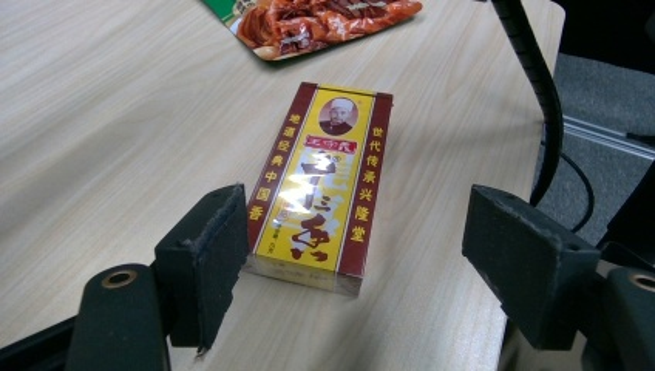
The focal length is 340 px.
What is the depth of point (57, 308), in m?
0.152
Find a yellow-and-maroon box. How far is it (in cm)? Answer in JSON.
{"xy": [314, 192], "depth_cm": 16.2}
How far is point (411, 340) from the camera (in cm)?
14.6
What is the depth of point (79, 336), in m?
0.051
